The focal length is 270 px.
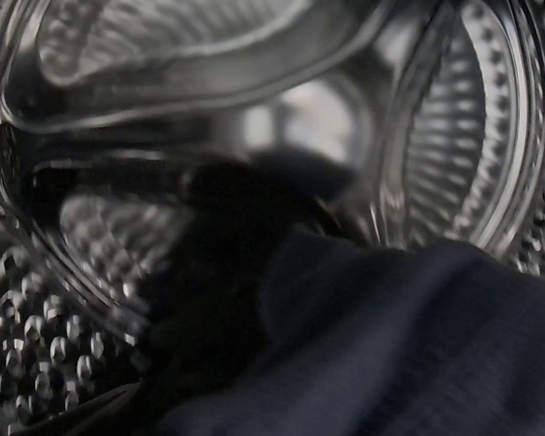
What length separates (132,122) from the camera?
0.16 meters

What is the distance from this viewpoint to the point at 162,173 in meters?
0.17

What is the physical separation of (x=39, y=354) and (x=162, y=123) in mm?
195

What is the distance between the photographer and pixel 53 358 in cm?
15.0

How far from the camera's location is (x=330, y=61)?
146 millimetres

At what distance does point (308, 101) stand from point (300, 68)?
0.02 meters

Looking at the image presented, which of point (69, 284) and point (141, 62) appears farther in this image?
point (69, 284)

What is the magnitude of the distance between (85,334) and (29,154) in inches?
6.34

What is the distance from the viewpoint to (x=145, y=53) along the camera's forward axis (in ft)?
0.48

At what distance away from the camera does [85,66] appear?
149 millimetres

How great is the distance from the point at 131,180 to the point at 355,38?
0.575ft

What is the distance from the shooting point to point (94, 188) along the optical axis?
183 millimetres

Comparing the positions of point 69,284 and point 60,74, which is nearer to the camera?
point 60,74

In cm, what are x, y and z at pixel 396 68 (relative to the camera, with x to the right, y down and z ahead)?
(7.9, -9.7, 15.2)

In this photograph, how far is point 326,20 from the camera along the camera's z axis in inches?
5.54

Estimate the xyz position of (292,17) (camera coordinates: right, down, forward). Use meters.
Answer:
(0.013, -0.121, 0.141)

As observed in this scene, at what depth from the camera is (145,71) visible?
0.492 ft

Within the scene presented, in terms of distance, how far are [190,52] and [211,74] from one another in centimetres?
2.0

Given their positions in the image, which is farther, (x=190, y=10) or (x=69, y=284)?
(x=69, y=284)

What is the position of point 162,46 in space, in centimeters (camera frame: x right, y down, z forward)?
(-6.7, -10.9, 14.6)

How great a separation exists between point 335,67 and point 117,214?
0.19 m
